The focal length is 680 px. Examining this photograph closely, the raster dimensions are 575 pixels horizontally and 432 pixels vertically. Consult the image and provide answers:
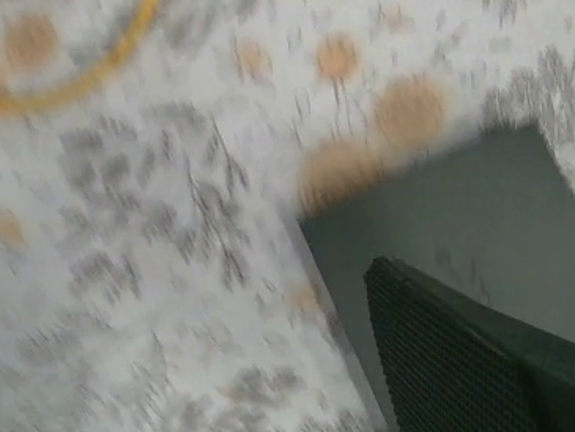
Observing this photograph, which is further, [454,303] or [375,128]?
[375,128]

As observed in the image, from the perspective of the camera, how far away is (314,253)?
0.912ft

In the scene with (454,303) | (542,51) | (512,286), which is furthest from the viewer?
(542,51)

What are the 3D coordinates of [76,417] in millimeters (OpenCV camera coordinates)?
(-97, 93, 306)

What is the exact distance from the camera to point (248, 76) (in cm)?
30.3

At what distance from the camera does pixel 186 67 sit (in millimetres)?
303

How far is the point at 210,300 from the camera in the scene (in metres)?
0.304

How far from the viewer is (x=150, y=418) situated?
0.305 m

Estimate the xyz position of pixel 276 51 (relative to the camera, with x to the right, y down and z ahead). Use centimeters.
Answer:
(-0.6, -7.4, 30.3)

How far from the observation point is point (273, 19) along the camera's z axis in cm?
30.2

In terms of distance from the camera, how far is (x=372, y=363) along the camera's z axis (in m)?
0.278

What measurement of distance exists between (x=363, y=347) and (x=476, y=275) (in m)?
0.052

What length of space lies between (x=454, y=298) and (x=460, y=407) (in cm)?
1.9

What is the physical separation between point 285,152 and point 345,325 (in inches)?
3.12

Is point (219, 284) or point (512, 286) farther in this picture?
point (219, 284)

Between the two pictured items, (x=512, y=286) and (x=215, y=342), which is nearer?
(x=512, y=286)

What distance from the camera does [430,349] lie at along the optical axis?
0.392 ft

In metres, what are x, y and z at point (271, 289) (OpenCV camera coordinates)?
(-0.008, 0.032, 0.304)

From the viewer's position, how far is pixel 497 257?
0.277 m

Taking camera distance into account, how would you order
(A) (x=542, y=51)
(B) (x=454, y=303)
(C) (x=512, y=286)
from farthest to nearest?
1. (A) (x=542, y=51)
2. (C) (x=512, y=286)
3. (B) (x=454, y=303)

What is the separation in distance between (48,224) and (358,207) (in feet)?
0.465

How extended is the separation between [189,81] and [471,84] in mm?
122

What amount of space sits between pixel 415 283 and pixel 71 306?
0.710 ft
